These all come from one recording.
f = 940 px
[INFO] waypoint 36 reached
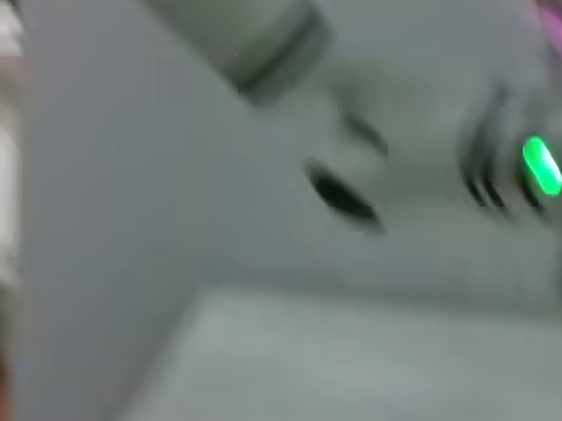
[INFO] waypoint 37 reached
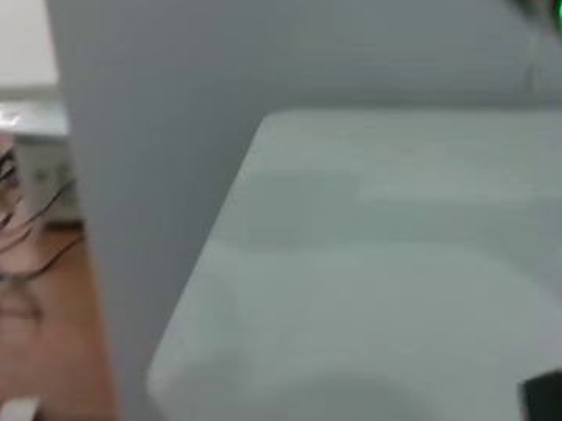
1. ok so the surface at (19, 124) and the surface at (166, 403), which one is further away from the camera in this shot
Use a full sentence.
From the camera's viewpoint, the farther of the surface at (19, 124) and the surface at (166, 403) is the surface at (19, 124).
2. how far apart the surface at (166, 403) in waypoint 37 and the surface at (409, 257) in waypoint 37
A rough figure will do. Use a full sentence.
distance from the surface at (166, 403) in waypoint 37 to the surface at (409, 257) in waypoint 37 is roughly 18cm
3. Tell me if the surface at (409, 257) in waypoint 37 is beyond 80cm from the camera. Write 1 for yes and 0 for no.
0
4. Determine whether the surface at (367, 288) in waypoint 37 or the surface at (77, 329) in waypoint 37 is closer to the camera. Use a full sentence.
In the depth comparison of the surface at (367, 288) in waypoint 37 and the surface at (77, 329) in waypoint 37, the closer one is the surface at (367, 288) in waypoint 37.
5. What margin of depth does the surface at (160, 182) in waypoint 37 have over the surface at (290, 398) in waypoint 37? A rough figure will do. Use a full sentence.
The distance from the camera to the surface at (160, 182) in waypoint 37 exceeds that to the surface at (290, 398) in waypoint 37 by 41cm.
